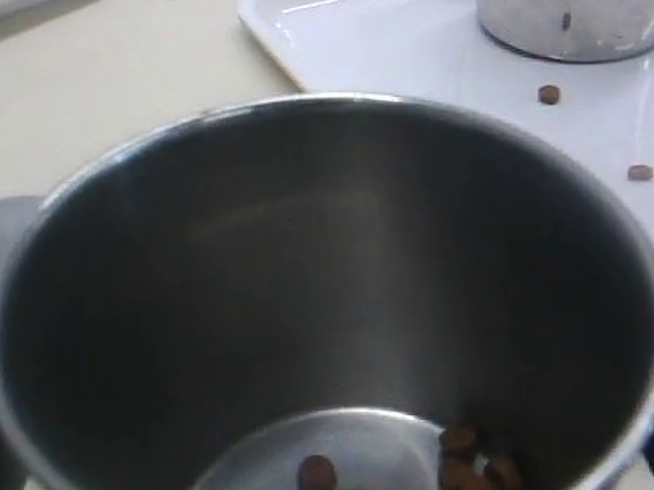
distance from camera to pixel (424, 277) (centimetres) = 13.5
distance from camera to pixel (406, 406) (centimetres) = 15.5
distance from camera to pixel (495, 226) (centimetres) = 12.1
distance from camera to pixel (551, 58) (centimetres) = 29.4
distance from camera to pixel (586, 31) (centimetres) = 28.4
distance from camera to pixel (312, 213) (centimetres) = 13.3
